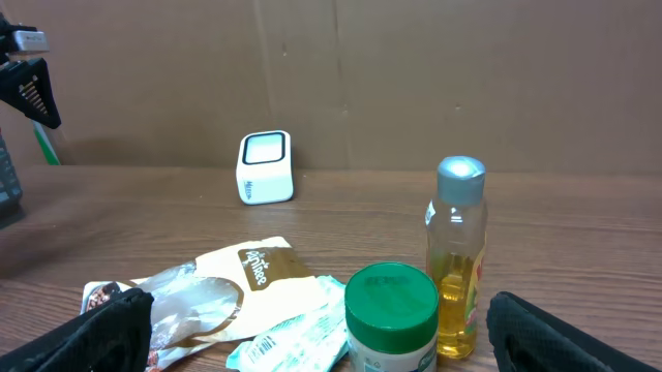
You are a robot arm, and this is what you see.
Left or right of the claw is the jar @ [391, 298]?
right
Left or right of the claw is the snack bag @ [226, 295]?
left
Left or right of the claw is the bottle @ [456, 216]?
right
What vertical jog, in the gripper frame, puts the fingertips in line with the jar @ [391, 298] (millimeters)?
down: 94 mm
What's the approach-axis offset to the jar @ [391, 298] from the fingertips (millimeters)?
104 mm
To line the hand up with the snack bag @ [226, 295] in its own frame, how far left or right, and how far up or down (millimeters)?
left: 99 mm, down: 159 mm
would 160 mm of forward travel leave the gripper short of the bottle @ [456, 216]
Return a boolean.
false
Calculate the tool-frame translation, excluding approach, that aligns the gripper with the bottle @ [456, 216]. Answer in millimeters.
right: 87 mm, down: 43 mm
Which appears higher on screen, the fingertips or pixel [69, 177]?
pixel [69, 177]
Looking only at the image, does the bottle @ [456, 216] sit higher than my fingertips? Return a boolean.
true
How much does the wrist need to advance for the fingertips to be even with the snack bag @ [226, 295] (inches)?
6.9 in
